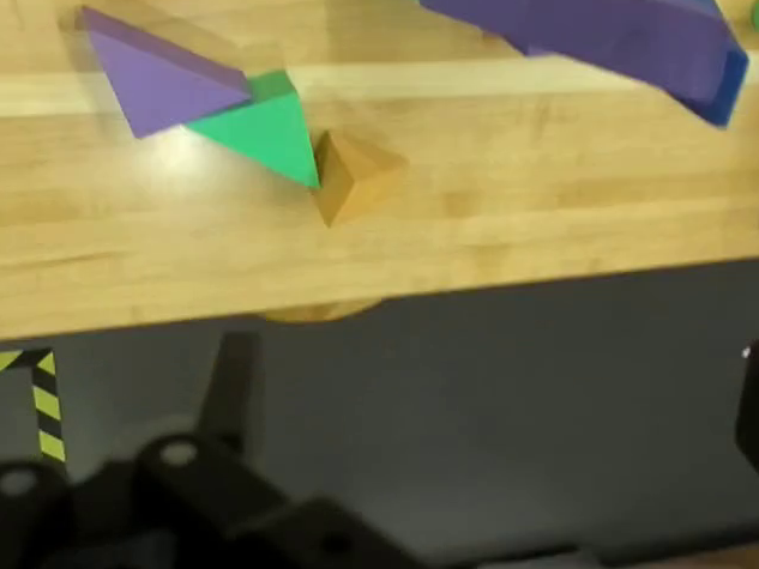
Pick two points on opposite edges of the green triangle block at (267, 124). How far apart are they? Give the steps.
Actual span ≈ 5.2 cm
Opposite edges: (251, 158), (289, 81)
Apparent span = √((289 − 251)² + (158 − 81)²) = 86 px
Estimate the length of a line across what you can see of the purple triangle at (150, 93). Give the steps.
Actual span ≈ 5.7 cm
Opposite edges: (133, 134), (171, 43)
Apparent span = √((171 − 133)² + (134 − 43)²) = 99 px
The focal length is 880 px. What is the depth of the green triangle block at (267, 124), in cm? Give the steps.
Distance from the camera = focal length × actual span ÷ apparent span = 880 × 5.2 ÷ 86 = 53.2 cm
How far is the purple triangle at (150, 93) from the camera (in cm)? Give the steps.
Distance from the camera = focal length × actual span ÷ apparent span = 880 × 5.7 ÷ 99 = 50.7 cm
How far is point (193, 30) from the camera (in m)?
0.523
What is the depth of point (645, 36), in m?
0.383
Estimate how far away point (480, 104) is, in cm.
61.1
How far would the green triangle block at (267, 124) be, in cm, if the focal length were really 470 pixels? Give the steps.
Distance from the camera = focal length × actual span ÷ apparent span = 470 × 5.2 ÷ 86 = 28.4 cm
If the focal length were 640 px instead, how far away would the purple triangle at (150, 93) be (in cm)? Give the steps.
Distance from the camera = focal length × actual span ÷ apparent span = 640 × 5.7 ÷ 99 = 36.8 cm
